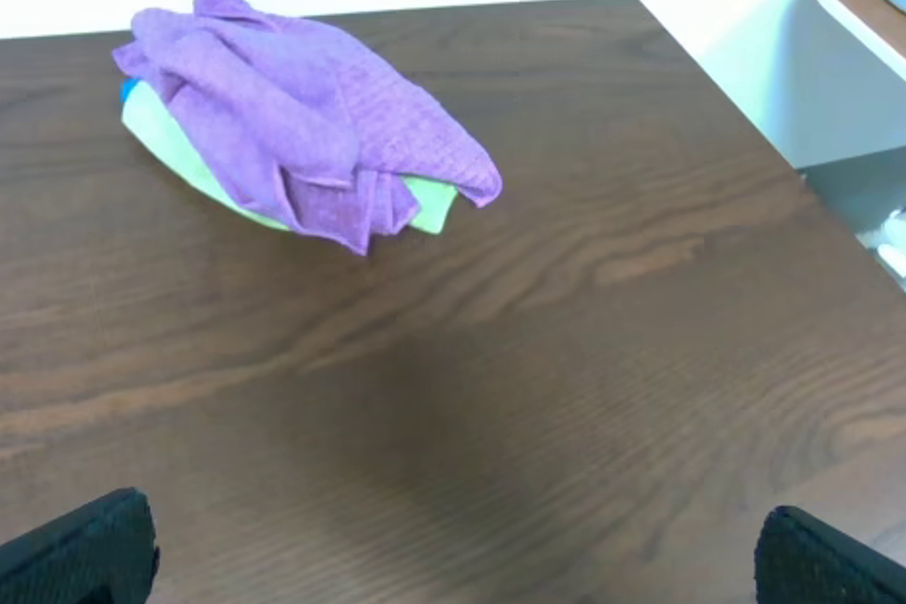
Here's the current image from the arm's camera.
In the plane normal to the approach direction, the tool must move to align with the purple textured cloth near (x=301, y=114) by 0.092 m to the left and 0.030 m up.
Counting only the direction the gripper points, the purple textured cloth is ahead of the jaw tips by 0.314 m.
